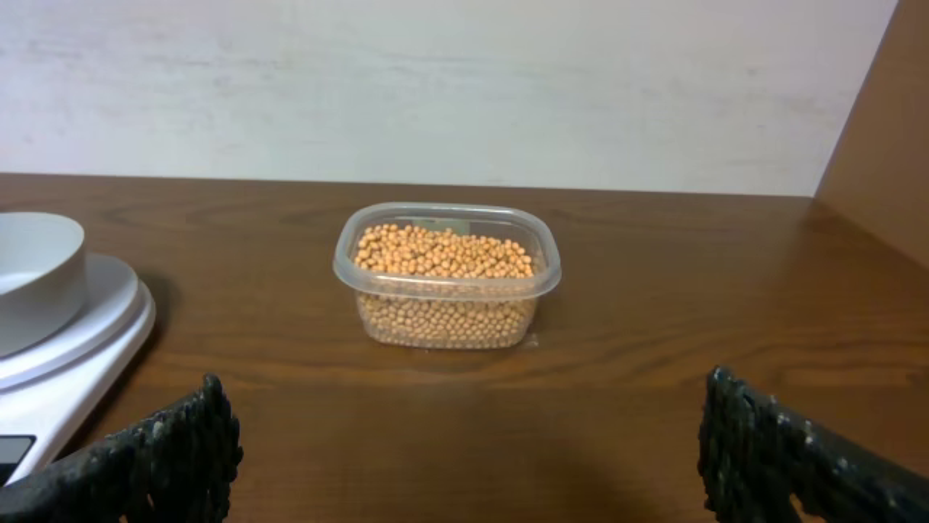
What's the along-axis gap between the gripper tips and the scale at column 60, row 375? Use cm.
About 15.0 cm, forward only.

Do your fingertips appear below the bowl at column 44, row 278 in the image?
Yes.

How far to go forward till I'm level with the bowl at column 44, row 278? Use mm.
It's 162 mm.

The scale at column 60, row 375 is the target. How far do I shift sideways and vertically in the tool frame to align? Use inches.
Move 9.4 in left and 4.2 in down.

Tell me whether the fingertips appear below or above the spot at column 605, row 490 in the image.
In the image, the fingertips are above the spot at column 605, row 490.

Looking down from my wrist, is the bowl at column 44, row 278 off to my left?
yes

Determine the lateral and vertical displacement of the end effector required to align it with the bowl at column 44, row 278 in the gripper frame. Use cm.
It's 23.6 cm left and 4.8 cm down.

